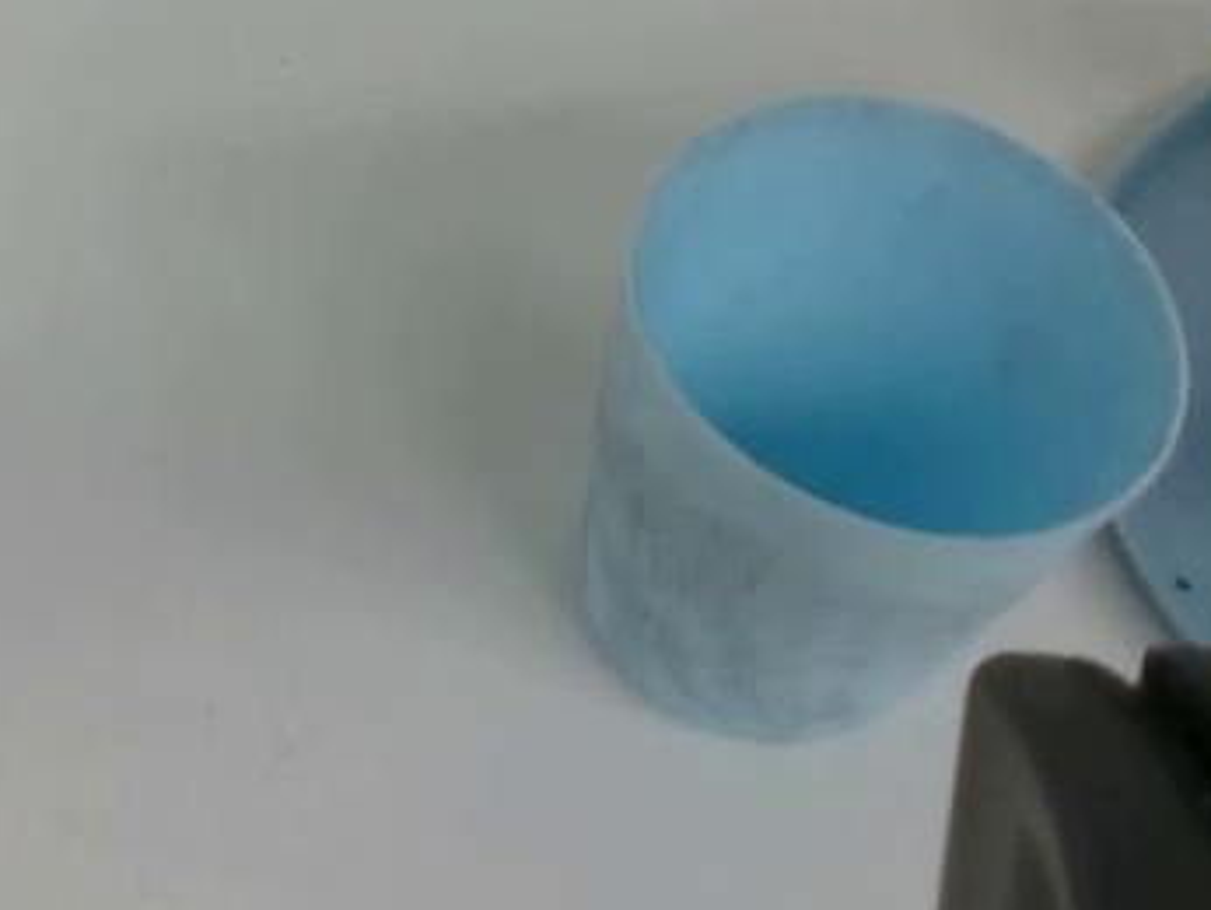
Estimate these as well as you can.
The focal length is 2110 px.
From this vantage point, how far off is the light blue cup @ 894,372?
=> Around 352mm.
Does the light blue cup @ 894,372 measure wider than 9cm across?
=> Yes.
